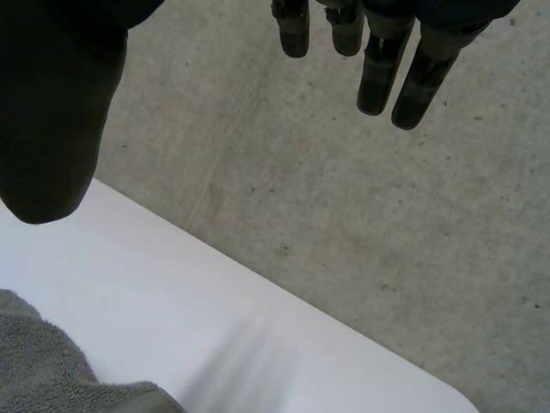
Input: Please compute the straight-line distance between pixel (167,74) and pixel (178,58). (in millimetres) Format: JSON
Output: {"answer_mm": 41}
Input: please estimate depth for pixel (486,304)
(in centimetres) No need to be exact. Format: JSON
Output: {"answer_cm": 60}
